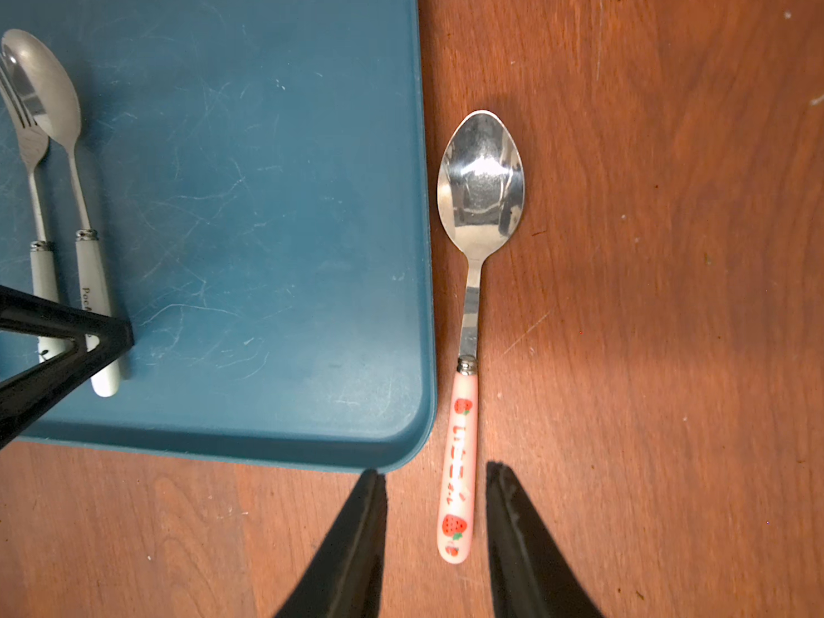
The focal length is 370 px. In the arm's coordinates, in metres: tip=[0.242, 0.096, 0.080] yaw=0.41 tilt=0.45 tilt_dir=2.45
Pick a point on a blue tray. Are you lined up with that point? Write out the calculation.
Blue tray: at (240, 59)
Where the gripper would land: (474, 402)
Offset right in the picture ~ -0.113 m
Offset up in the picture ~ 0.139 m
Picture right, in the arm's axes = (cos(yaw), sin(yaw)) = (cos(0.41), sin(0.41)) = (0.917, 0.399)
Picture up, in the arm's axes = (-sin(yaw), cos(yaw)) = (-0.399, 0.917)
Move = offset right * picture right + offset up * picture up = -0.113 * (0.917, 0.399) + 0.139 * (-0.399, 0.917) = (-0.159, 0.082) m
New position = tip + move = (0.242, 0.096) + (-0.159, 0.082) = (0.083, 0.178) m
Length of the move = sqrt((-0.159)**2 + 0.082**2) = 0.179 m
Lined up (within 0.02 m)? 0.179 >= 0.02, so no
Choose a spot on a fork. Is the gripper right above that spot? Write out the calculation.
Fork: at (32, 138)
Where the gripper would land: (474, 402)
Offset right in the picture ~ -0.248 m
Offset up in the picture ~ 0.113 m
Picture right, in the arm's axes = (cos(yaw), sin(yaw)) = (cos(0.41), sin(0.41)) = (0.917, 0.399)
Picture up, in the arm's axes = (-sin(yaw), cos(yaw)) = (-0.399, 0.917)
Move = offset right * picture right + offset up * picture up = -0.248 * (0.917, 0.399) + 0.113 * (-0.399, 0.917) = (-0.273, 0.005) m
New position = tip + move = (0.242, 0.096) + (-0.273, 0.005) = (-0.031, 0.101) m
Length of the move = sqrt((-0.273)**2 + 0.005**2) = 0.273 m
Lined up (within 0.02 m)? 0.273 >= 0.02, so no
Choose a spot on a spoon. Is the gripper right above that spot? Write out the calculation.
Spoon: at (481, 171)
Where the gripper would land: (474, 402)
Offset right in the picture ~ 0.002 m
Offset up in the picture ~ 0.085 m
Picture right, in the arm's axes = (cos(yaw), sin(yaw)) = (cos(0.41), sin(0.41)) = (0.917, 0.399)
Picture up, in the arm's axes = (-sin(yaw), cos(yaw)) = (-0.399, 0.917)
Move = offset right * picture right + offset up * picture up = 0.002 * (0.917, 0.399) + 0.085 * (-0.399, 0.917) = (-0.032, 0.079) m
New position = tip + move = (0.242, 0.096) + (-0.032, 0.079) = (0.210, 0.175) m
Length of the move = sqrt((-0.032)**2 + 0.079**2) = 0.085 m
Lined up (within 0.02 m)? 0.085 >= 0.02, so no
